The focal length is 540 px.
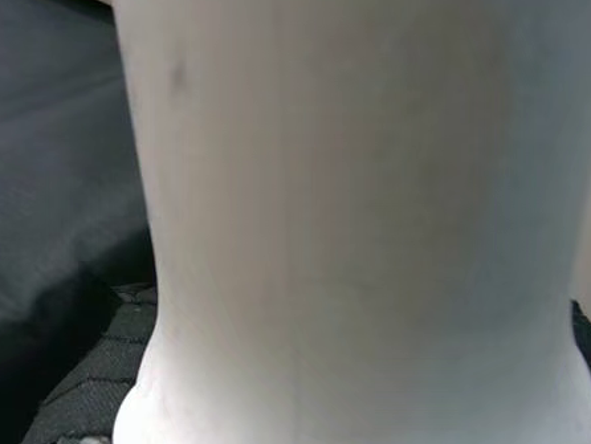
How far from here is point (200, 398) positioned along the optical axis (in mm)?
56

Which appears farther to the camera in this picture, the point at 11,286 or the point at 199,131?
the point at 11,286

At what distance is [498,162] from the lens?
0.048 meters

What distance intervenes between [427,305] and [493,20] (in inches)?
1.00

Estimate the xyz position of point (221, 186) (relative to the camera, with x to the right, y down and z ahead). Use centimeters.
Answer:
(-0.7, -0.3, 5.0)

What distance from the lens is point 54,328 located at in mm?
140

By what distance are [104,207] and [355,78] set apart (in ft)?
0.446

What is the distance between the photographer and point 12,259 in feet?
0.478

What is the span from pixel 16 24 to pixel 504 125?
237 mm

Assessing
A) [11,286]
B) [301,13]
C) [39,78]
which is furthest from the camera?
[39,78]

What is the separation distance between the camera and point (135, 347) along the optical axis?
0.241 ft

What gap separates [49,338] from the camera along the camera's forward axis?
0.139 meters

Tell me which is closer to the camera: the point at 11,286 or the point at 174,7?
the point at 174,7

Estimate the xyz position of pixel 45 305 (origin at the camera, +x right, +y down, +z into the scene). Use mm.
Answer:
(-65, 22, 140)

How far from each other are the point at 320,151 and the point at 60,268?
122mm

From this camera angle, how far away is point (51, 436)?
0.201 feet

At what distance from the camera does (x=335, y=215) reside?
47mm

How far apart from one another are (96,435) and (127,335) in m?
0.017

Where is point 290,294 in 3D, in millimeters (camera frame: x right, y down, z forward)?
(0, 7, 51)

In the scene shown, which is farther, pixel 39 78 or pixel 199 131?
pixel 39 78

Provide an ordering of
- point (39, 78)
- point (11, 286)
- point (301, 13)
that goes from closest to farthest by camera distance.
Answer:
1. point (301, 13)
2. point (11, 286)
3. point (39, 78)

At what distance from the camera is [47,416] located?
6.4 cm
